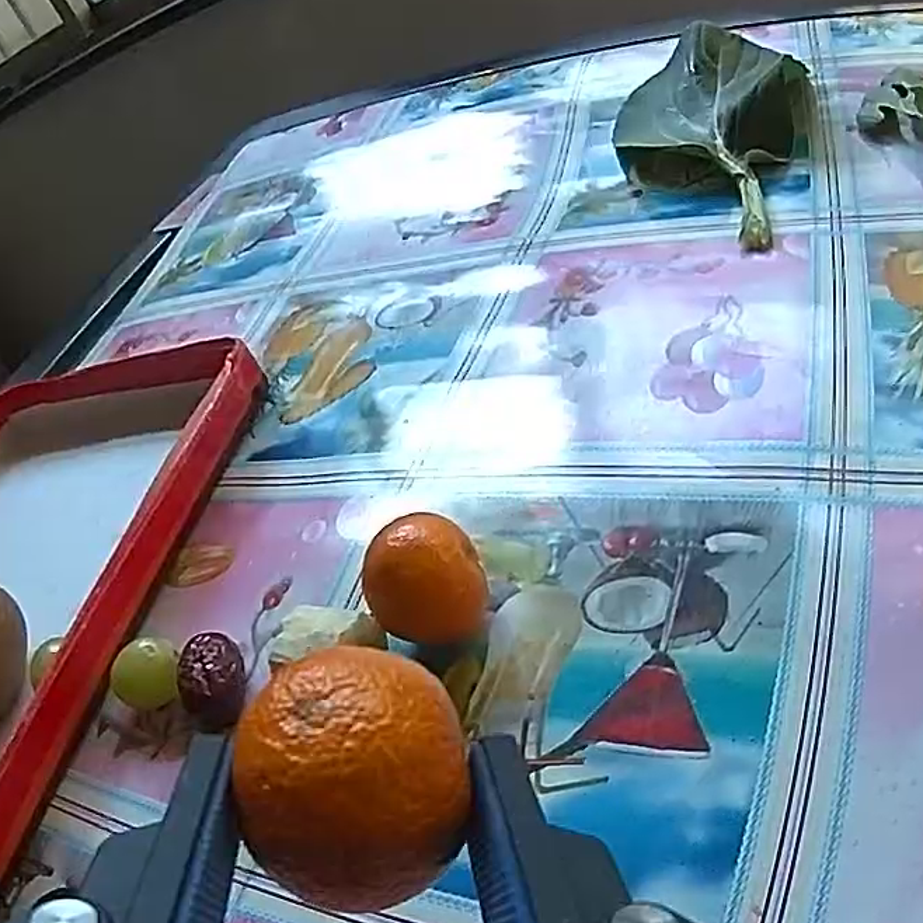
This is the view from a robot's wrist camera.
(1) What depth does the camera see the green grape at <143, 676> at? [centimetres] Leave out the unit.
Solution: 26.7
(2) The orange at <345, 752> width? [centimetres] Leave out the unit.
Solution: 2.8
(3) The red-rimmed white tray at <73, 487> vs the orange at <345, 752>, which is nearer the lens?
Solution: orange
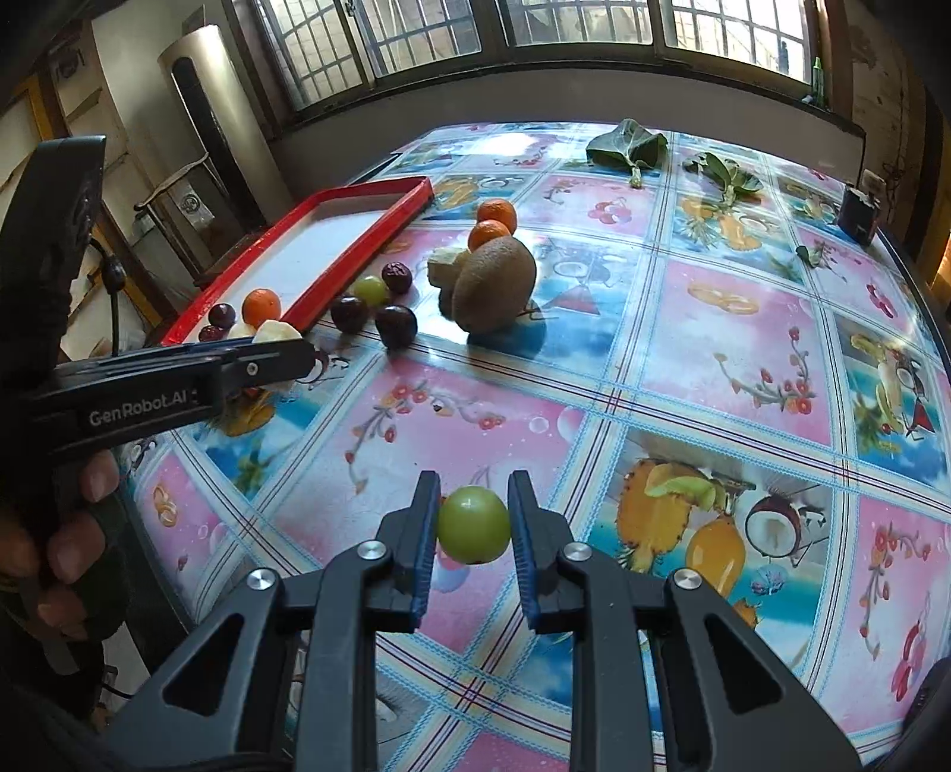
(4) What depth does the camera see the kiwi at <493, 288> at? [centimetres] Leave out the unit.
Solution: 18.8
(5) The kiwi at <493, 288> width? [centimetres] Leave out the unit.
Solution: 4.1
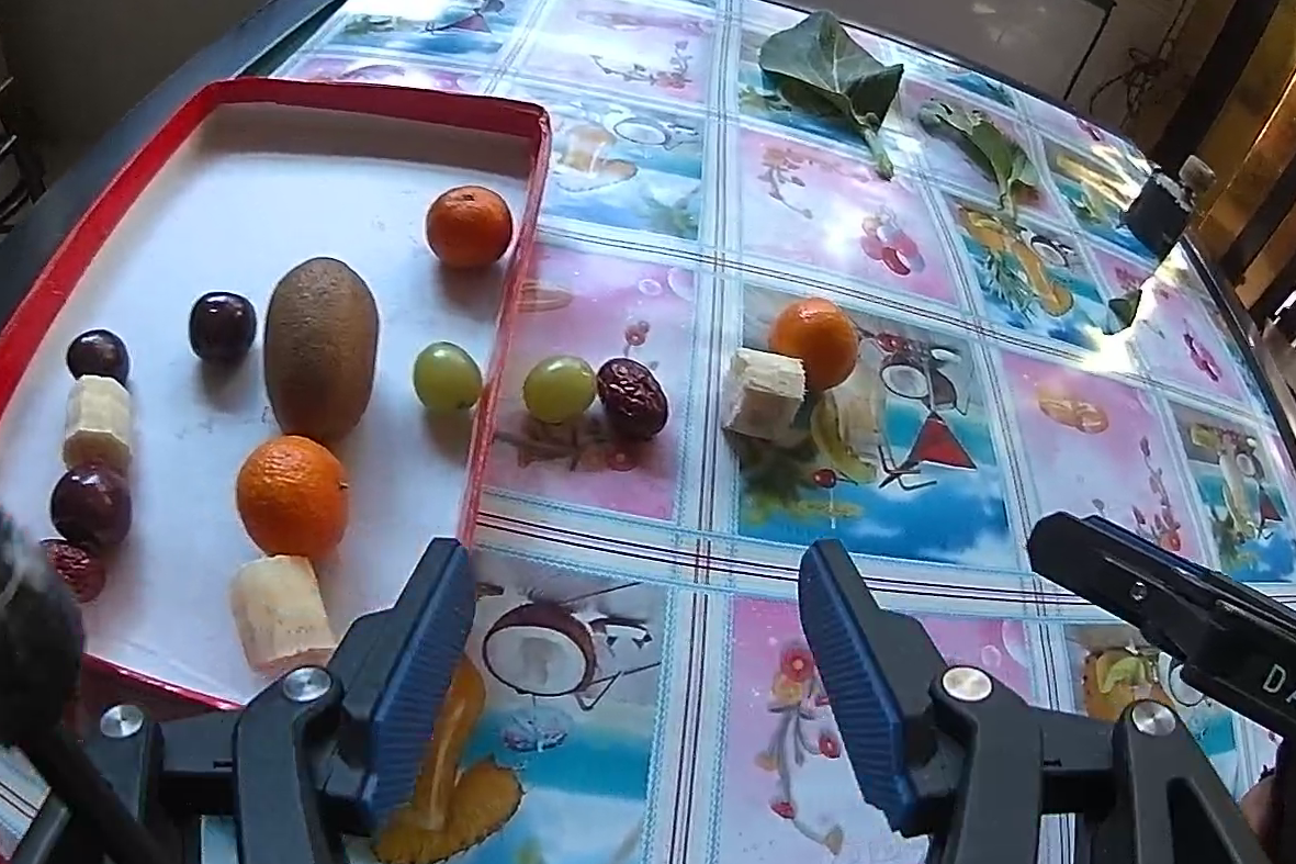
(6) What depth does the camera see the red-rimmed white tray at <262, 176> at? [centimetres] Leave out the unit.
Solution: 28.4
(7) The green grape at <562, 383> width? [centimetres] Leave out the unit.
Solution: 2.4
